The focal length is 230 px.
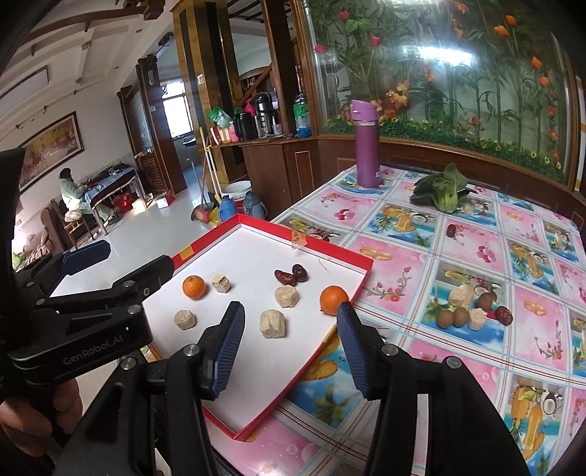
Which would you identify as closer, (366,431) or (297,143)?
(366,431)

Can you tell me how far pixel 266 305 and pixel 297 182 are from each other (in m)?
1.429

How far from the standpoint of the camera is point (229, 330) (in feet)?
0.298

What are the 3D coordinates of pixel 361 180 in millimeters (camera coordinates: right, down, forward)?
(177, -148, 554)

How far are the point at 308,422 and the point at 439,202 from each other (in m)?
0.454

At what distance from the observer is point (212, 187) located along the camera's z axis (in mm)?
2161

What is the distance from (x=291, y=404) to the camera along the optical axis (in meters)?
0.168

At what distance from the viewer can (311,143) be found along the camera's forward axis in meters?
1.457

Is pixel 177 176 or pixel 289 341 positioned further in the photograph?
pixel 177 176

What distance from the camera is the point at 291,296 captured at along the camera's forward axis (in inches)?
10.06

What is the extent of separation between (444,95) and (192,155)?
170.29 inches

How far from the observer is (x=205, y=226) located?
2.151 meters

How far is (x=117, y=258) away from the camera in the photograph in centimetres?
192.7

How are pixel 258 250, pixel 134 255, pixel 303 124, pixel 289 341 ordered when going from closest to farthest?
pixel 289 341 < pixel 258 250 < pixel 303 124 < pixel 134 255

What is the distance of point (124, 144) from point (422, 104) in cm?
510.5

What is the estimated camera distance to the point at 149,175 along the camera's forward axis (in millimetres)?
3502

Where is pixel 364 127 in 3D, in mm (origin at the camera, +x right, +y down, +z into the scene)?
(168, -262, 467)

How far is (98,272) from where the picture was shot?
1.766 m

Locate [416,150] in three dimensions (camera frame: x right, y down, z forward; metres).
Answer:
(0.699, -0.500, 1.076)

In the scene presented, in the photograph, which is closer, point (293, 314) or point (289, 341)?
point (289, 341)

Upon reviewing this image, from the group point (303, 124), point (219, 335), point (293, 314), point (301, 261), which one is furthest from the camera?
point (303, 124)

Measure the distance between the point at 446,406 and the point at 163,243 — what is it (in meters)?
2.365

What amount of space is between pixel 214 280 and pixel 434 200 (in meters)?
0.446
